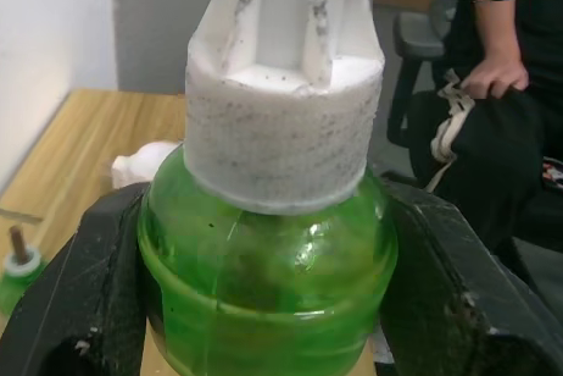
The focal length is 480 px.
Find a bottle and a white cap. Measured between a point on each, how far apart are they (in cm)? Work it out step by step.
Bottle: pixel (267, 233), depth ≈ 6.4 cm
White cap: pixel (285, 60), depth ≈ 5.8 cm
Offset across the image ≈ 2.2 cm
Depth offset = 6.4 - 5.8 = 0.6 cm
Straight-line distance = √(offset across the image² + depth offset²) = √(2.2² + 0.6²) = 2.3 cm
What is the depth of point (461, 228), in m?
0.071
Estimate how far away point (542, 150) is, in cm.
88.6
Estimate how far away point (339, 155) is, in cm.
6.0
